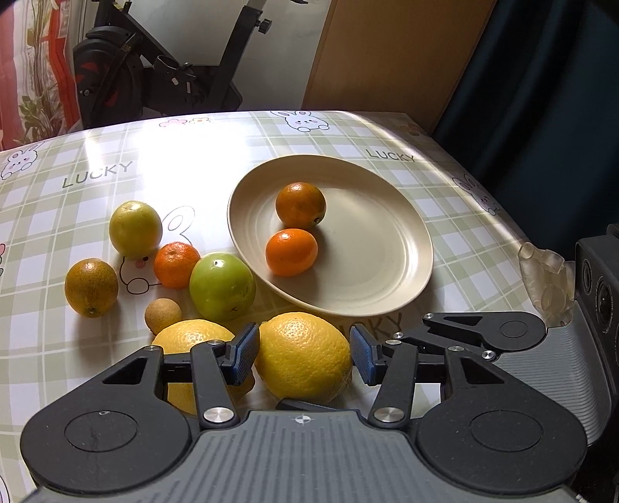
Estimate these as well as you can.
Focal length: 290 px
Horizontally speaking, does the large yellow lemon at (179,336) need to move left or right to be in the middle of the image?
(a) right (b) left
(a) right
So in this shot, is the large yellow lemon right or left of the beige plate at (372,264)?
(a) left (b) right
(a) left
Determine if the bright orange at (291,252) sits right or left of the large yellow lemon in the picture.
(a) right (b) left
(a) right
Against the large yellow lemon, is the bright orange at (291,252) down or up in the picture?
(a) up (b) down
(a) up
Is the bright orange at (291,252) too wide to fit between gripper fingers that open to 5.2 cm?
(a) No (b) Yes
(a) No
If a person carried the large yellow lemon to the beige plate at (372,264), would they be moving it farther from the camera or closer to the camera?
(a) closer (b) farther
(b) farther
